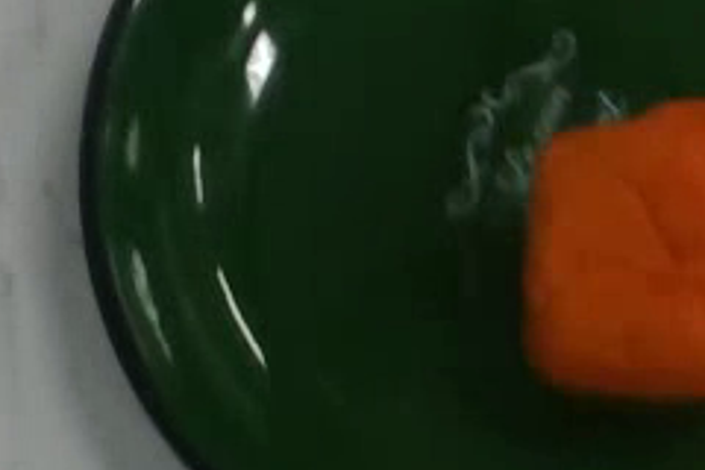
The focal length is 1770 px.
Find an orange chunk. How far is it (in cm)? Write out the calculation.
Location: (641, 218)
Opposite edges: (643, 116), (643, 398)
Size in pixels = 398 − 116 = 282 px
Real size ≈ 6.0 cm
Distance = focal length × real size ÷ size in pixels = 1770 × 6.0 ÷ 282 = 37.7 cm
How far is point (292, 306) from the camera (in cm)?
41.6
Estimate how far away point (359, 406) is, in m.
0.407
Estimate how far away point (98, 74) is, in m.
0.414
